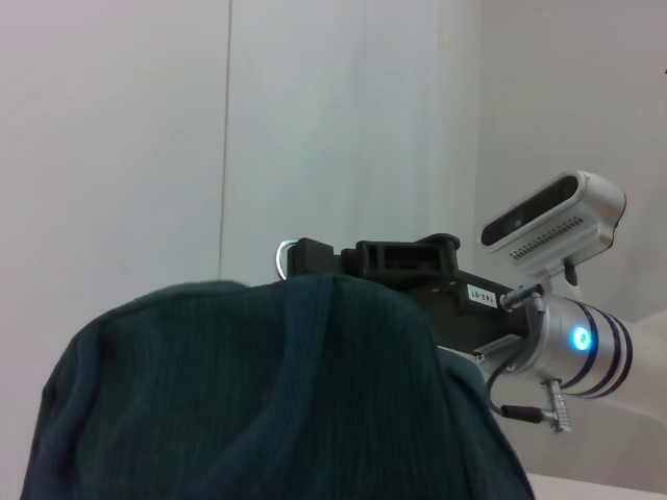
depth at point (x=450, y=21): 132.0 centimetres.
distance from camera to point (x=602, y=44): 146.3 centimetres.
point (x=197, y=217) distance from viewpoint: 64.2 centimetres.
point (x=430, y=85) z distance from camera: 123.1 centimetres.
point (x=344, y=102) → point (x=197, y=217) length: 35.9 centimetres.
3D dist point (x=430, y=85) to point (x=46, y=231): 90.3 centimetres.
